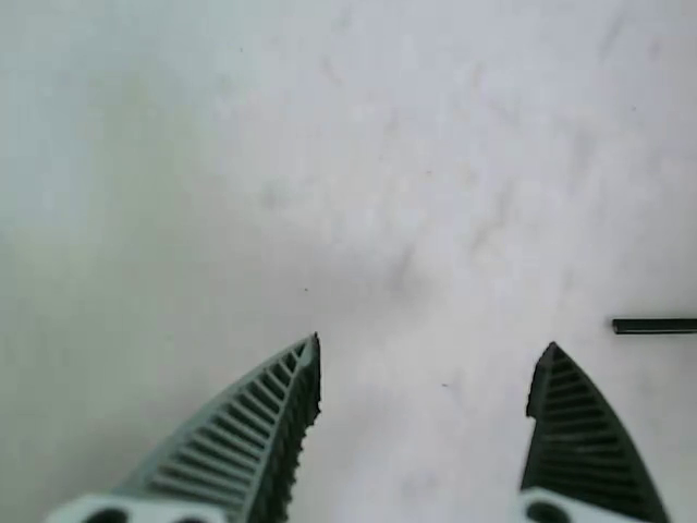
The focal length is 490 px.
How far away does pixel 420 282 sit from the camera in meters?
0.154

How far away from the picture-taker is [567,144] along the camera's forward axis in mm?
154

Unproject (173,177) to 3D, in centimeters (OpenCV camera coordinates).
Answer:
(-5.3, -2.5, 16.2)

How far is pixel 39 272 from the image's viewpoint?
16.1cm

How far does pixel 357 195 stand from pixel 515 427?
0.085 meters

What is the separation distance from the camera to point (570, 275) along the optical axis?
15.1cm

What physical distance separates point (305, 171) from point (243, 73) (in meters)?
0.039

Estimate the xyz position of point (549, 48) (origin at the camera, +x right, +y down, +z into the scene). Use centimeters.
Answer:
(6.7, -6.5, 15.7)

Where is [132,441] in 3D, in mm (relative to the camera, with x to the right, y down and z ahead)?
(-63, 57, 152)

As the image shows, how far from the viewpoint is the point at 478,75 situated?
158mm

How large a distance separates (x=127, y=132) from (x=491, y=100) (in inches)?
4.66

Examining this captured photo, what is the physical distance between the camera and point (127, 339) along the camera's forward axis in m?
0.157

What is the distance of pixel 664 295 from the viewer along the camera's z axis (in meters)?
0.149

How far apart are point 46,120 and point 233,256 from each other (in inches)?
3.10

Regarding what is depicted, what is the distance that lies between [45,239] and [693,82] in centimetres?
21.1

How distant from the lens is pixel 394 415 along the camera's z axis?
0.151m

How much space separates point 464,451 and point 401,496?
2.3 cm

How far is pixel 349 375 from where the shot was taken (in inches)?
6.00
